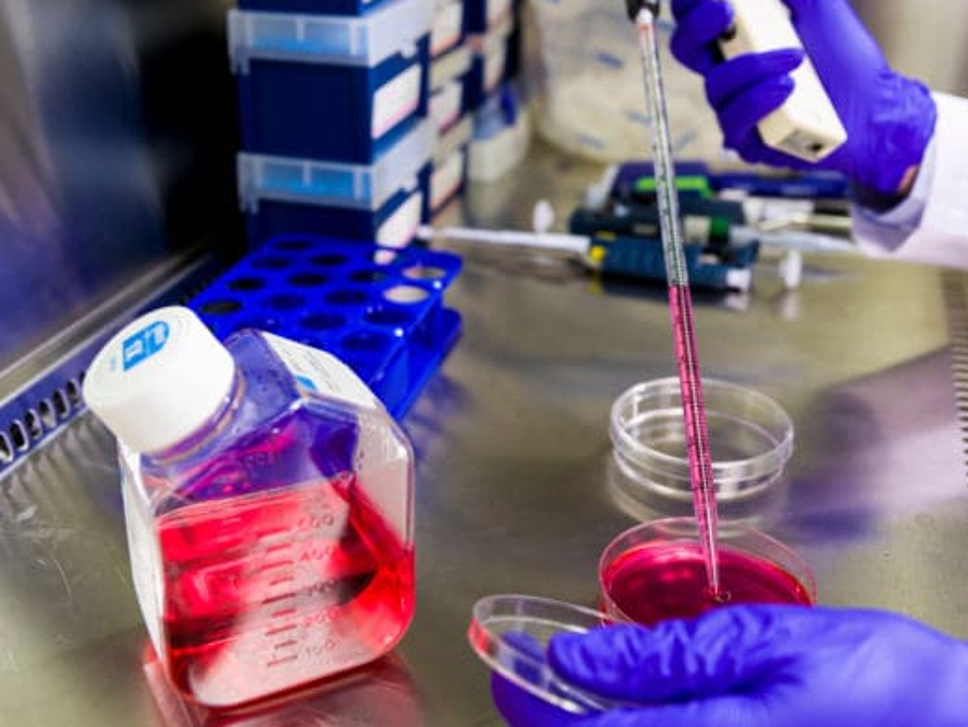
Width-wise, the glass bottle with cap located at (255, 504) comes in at 9.0 cm.
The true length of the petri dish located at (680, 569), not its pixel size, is 7.0 cm.
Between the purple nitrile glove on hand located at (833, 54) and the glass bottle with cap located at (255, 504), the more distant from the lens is the purple nitrile glove on hand.
